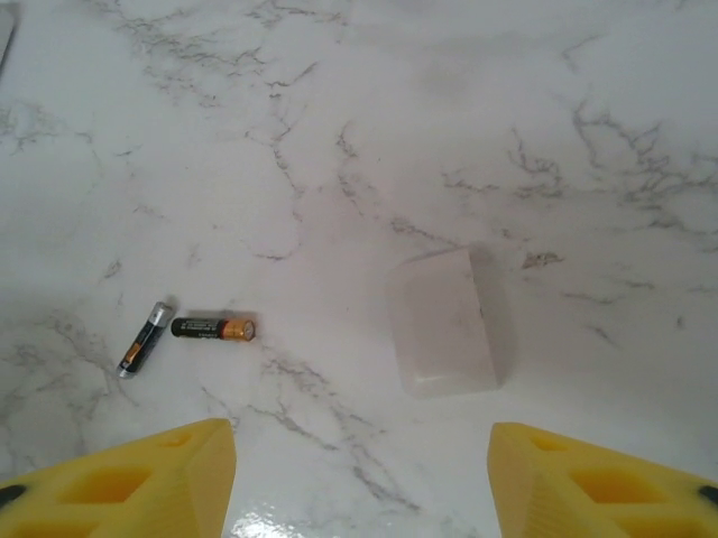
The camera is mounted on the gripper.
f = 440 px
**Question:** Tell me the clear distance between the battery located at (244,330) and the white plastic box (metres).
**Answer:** 0.065 m

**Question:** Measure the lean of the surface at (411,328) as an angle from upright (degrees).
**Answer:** 90°

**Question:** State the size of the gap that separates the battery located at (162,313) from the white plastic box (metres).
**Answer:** 0.114 m

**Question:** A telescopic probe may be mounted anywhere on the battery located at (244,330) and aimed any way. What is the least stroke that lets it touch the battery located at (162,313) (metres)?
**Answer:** 0.010 m

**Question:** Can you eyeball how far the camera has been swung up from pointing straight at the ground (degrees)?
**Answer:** 24°

